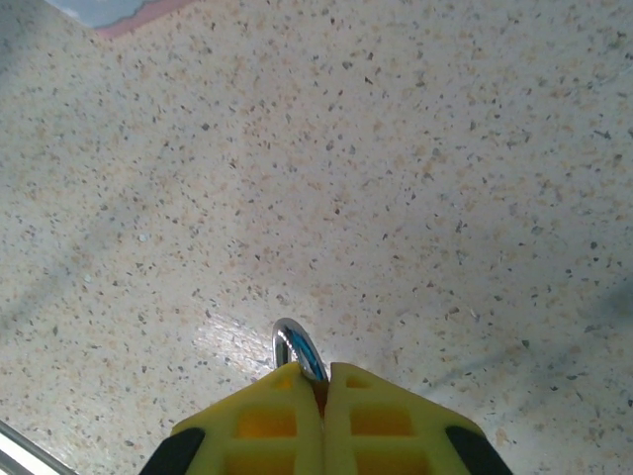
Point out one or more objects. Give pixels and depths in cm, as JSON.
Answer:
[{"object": "padlock", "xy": [297, 347], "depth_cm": 8.9}]

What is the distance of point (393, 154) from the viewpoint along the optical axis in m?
0.152

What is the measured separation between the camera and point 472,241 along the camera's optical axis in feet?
0.465

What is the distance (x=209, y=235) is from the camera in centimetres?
17.8

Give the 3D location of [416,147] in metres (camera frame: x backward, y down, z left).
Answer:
(-0.150, -0.036, -0.038)

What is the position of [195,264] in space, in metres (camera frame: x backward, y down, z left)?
(-0.180, 0.011, 0.057)

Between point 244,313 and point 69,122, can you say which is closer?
point 244,313

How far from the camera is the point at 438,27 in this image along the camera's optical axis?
0.149 meters

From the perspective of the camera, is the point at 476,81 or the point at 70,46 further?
the point at 70,46

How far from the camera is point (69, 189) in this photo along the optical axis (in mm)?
207

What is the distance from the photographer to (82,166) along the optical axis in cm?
20.5

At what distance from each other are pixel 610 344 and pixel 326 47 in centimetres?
15.4

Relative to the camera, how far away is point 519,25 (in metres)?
0.139

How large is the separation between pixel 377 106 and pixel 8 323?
9.17 inches

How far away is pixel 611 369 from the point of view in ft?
0.414

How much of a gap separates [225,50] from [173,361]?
14.7 cm

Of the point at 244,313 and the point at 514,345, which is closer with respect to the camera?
the point at 514,345
